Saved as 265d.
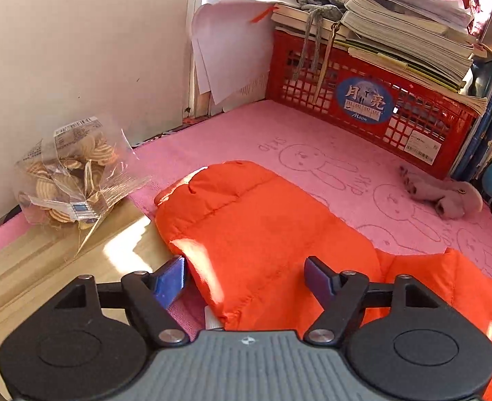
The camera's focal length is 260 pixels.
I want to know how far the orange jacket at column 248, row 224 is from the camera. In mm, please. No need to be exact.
171
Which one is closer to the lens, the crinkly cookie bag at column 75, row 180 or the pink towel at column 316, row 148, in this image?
crinkly cookie bag
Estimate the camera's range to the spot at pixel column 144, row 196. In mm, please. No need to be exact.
221
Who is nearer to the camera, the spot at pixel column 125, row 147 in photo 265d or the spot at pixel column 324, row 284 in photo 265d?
spot at pixel column 324, row 284 in photo 265d
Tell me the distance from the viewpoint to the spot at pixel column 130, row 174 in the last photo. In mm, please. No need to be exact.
134
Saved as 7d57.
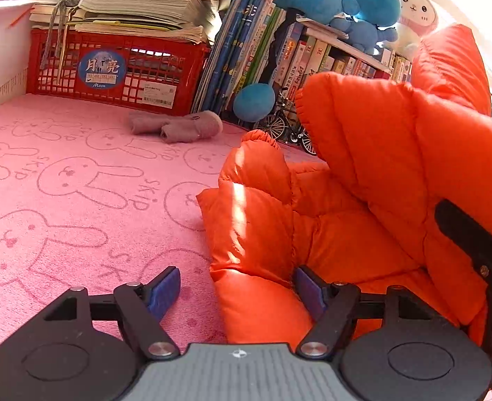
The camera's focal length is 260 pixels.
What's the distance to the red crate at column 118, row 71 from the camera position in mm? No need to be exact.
380
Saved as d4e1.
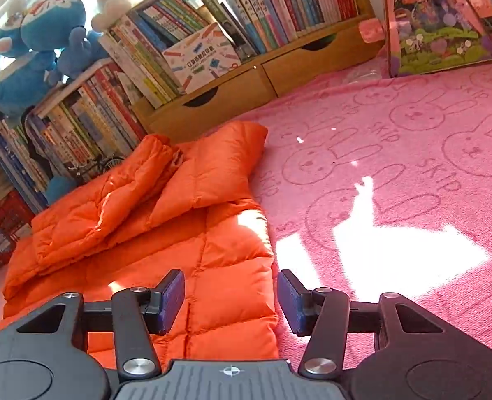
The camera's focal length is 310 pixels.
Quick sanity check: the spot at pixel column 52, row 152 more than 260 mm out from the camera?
Yes
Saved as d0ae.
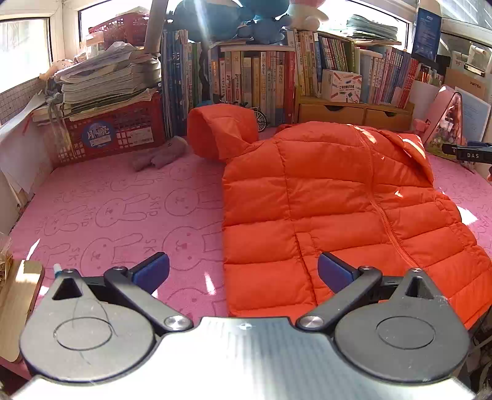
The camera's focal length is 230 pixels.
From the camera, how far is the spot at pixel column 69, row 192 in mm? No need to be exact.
397
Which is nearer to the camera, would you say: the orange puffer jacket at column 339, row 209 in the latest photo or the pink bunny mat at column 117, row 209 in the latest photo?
orange puffer jacket
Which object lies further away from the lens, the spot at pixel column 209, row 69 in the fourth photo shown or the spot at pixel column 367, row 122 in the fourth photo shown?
spot at pixel column 367, row 122 in the fourth photo shown
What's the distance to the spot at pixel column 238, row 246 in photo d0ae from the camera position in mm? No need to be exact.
257
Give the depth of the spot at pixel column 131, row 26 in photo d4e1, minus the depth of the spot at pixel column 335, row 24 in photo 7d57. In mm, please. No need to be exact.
97
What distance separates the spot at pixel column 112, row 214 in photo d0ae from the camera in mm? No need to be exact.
346
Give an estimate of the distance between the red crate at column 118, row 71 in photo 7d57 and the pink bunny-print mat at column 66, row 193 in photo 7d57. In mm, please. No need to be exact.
305
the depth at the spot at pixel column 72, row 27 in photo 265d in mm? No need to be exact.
154
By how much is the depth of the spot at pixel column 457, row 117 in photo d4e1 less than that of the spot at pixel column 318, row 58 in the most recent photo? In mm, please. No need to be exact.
318
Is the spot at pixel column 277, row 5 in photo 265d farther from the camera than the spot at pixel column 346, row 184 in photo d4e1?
Yes
